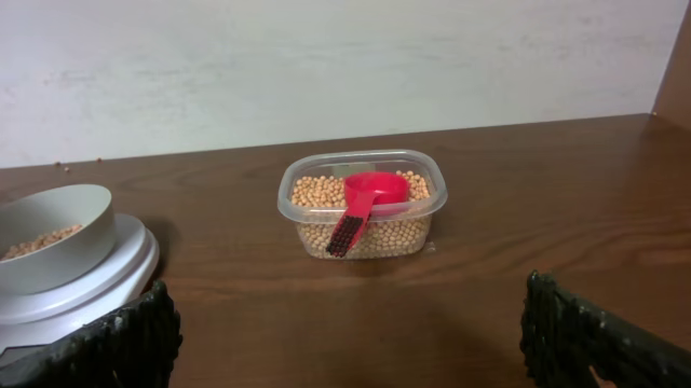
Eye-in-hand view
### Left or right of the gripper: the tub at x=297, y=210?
To bring the tool in line with the tub at x=297, y=210, nudge it left.

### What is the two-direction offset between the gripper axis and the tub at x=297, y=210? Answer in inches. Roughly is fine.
The sideways and vertical offset from the gripper's axis to the tub at x=297, y=210 is 2 in left and 3 in down.

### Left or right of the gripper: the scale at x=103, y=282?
To bring the tool in line with the scale at x=103, y=282, nudge it left.

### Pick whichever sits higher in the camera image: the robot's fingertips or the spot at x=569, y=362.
The robot's fingertips are higher in the camera image.

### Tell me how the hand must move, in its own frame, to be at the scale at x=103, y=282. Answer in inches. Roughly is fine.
Using the gripper's own axes, the move from the fingertips to the scale at x=103, y=282 is 8 in left, 5 in down and 7 in forward.

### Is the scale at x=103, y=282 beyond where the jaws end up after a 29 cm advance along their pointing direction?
No

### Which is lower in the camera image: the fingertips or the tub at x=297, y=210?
In the camera image, the fingertips appear lower than the tub at x=297, y=210.

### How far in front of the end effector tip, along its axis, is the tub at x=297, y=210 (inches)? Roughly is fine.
Counting only the direction the gripper points, the tub at x=297, y=210 is ahead of the jaw tips by 8 in.

